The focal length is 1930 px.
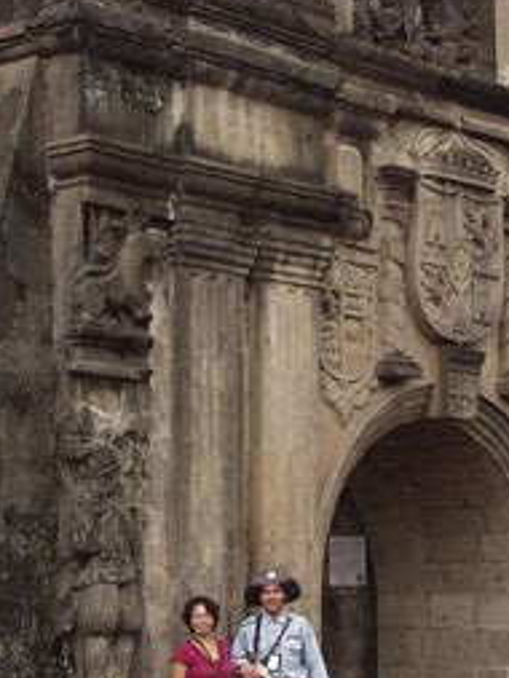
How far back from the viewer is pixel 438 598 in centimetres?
1304

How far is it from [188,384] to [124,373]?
415mm

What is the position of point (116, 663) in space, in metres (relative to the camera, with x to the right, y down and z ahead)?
(-0.66, 1.55, 9.39)

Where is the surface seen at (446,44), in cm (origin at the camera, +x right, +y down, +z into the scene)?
(125, -192, 1251)

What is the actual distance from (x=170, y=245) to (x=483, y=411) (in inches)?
119

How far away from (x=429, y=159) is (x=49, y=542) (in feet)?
12.3

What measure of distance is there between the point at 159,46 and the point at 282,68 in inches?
35.8

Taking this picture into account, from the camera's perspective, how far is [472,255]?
11951 millimetres

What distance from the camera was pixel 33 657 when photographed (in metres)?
9.12

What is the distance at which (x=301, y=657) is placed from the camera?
380 inches

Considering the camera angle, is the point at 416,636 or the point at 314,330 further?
the point at 416,636

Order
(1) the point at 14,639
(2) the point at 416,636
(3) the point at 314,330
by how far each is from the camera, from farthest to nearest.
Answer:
(2) the point at 416,636, (3) the point at 314,330, (1) the point at 14,639

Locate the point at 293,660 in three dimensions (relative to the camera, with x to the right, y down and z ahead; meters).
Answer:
(0.19, 1.58, 9.61)

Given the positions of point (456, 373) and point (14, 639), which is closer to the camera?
point (14, 639)

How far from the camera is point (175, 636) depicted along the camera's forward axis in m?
9.67

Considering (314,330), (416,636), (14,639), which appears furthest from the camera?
(416,636)

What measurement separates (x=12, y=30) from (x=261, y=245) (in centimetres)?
176

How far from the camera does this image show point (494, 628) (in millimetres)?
12746

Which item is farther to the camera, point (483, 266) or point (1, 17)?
point (483, 266)

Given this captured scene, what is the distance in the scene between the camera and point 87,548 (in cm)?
932

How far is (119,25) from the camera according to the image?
9.70 meters

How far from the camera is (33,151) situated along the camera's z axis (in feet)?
31.7

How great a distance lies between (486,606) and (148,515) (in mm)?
3836
